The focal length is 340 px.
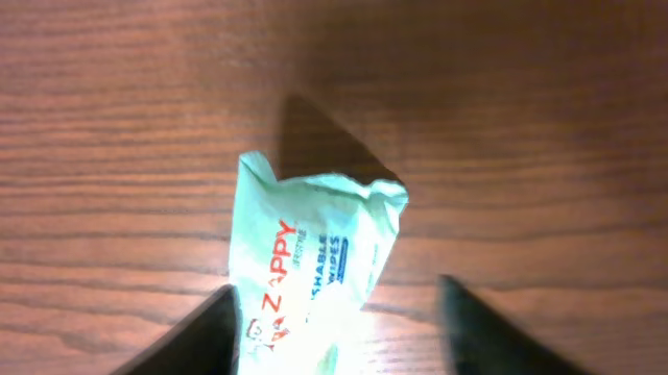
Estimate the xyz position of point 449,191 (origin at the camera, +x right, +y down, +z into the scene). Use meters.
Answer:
(0.057, 0.002, 0.164)

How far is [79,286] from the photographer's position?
6.73 inches

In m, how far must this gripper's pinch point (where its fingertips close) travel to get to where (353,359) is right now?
0.098

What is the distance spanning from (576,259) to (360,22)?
0.157 meters

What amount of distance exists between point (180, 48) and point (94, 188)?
8.0cm

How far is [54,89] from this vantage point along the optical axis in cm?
15.9

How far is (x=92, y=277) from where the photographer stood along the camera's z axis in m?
0.170

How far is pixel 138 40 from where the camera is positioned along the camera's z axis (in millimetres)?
156

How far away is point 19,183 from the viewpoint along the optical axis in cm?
16.5

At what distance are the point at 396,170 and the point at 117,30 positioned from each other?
0.145m

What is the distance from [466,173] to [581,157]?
2.22 inches

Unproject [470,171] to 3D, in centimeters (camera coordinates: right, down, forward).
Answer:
(6.7, -0.7, 16.3)

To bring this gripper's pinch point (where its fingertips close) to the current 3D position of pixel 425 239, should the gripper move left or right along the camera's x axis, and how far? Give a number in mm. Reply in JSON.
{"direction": "right", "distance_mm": 47}

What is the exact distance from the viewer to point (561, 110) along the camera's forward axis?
0.159 m

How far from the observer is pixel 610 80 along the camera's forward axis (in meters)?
0.157

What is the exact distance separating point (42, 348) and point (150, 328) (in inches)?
2.31

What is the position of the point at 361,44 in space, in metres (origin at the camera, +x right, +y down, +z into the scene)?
(0.014, -0.065, 0.155)

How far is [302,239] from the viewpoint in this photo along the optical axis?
0.139m

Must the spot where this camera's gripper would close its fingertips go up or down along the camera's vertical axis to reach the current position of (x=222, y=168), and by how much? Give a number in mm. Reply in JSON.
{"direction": "up", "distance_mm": 43}

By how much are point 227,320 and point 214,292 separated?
0.328 ft

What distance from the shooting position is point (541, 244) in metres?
0.167

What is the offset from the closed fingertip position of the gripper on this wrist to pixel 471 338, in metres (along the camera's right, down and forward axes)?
(0.029, -0.003, -0.025)
